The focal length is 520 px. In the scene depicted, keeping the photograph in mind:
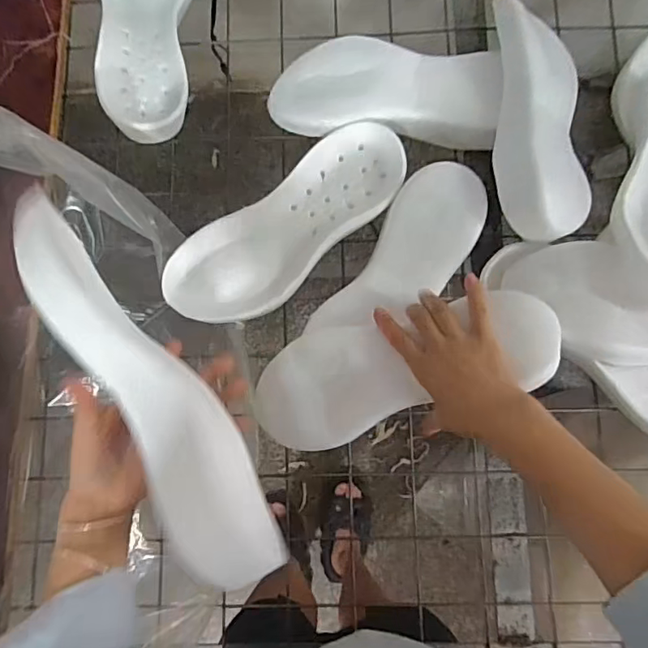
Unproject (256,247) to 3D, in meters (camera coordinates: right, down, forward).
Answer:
(-0.075, -0.082, 0.563)

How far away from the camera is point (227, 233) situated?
1.843ft

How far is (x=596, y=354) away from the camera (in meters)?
0.497

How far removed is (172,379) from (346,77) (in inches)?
17.14

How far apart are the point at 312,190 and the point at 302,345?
177 mm

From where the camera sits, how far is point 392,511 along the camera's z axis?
1268 mm

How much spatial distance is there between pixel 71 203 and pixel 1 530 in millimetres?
352

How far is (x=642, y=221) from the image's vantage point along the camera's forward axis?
1.707ft

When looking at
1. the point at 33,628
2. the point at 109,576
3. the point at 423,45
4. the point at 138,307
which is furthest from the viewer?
the point at 423,45

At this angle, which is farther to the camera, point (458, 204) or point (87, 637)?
point (458, 204)

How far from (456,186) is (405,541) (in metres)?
0.977

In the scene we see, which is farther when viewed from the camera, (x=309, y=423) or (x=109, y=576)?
(x=309, y=423)

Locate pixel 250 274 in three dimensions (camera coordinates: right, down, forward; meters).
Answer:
(-0.082, -0.053, 0.557)

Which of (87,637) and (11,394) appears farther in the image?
(11,394)

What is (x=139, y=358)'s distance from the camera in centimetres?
30.0

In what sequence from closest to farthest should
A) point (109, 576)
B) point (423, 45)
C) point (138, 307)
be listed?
point (109, 576) < point (138, 307) < point (423, 45)

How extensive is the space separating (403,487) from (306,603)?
21.35 inches

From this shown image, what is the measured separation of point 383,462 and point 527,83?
94.9 centimetres

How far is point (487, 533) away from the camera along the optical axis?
0.547 metres

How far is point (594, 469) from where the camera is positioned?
361mm

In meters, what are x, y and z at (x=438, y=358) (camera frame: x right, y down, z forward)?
(0.097, 0.030, 0.451)

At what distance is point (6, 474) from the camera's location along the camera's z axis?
20.28 inches

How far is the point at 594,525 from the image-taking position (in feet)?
1.146
